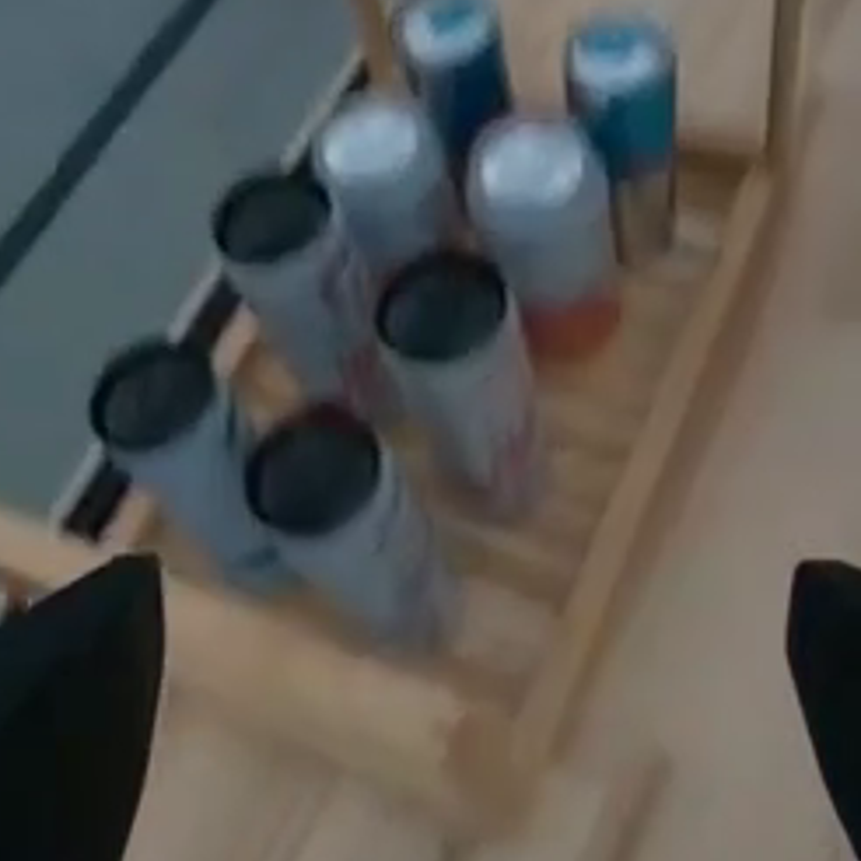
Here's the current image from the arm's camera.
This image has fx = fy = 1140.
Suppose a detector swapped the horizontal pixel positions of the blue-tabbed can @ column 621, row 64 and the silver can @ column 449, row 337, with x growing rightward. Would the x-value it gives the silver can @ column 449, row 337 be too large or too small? Too large
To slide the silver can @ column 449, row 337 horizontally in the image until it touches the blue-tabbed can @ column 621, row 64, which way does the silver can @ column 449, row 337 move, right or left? Right
